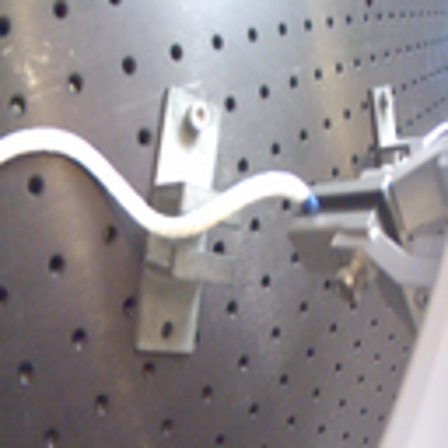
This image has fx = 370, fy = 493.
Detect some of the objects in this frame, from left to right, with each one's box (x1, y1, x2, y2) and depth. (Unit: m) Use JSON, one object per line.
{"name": "white cable", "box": [0, 130, 315, 238], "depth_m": 0.123}
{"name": "silver metal bracket", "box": [136, 88, 234, 354], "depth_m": 0.137}
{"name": "metal screw", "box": [186, 102, 210, 133], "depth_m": 0.169}
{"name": "silver metal bracket", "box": [368, 84, 420, 164], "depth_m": 0.263}

